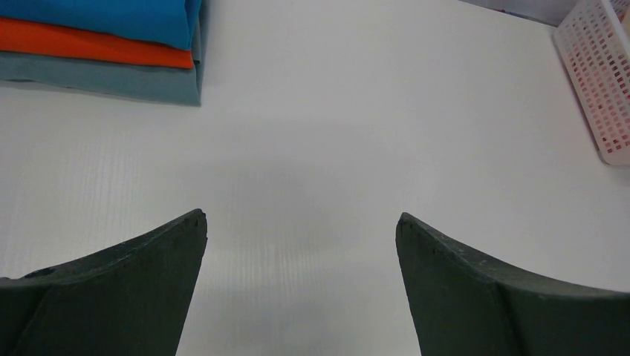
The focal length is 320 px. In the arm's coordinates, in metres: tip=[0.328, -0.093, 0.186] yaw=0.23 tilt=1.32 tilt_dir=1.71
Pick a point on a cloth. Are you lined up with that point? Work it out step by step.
Cloth: pixel (29, 37)
Spot straight below the gripper: (247, 267)
Gap right in the image ≈ -0.197 m
Gap up in the image ≈ 0.161 m
Image right, in the arm's axes = (cos(yaw), sin(yaw)) = (cos(0.23), sin(0.23)) = (0.974, 0.228)
Image up, in the arm's axes = (-sin(yaw), cos(yaw)) = (-0.228, 0.974)
Move = gap right * image right + gap up * image up = -0.197 * (0.974, 0.228) + 0.161 * (-0.228, 0.974) = (-0.229, 0.112) m
New position = tip + move = (0.328, -0.093) + (-0.229, 0.112) = (0.099, 0.019) m
Distance to move = sqrt((-0.229)^2 + 0.112^2) = 0.255 m
Lined up (within 0.02 m)? 0.255 >= 0.02, so no
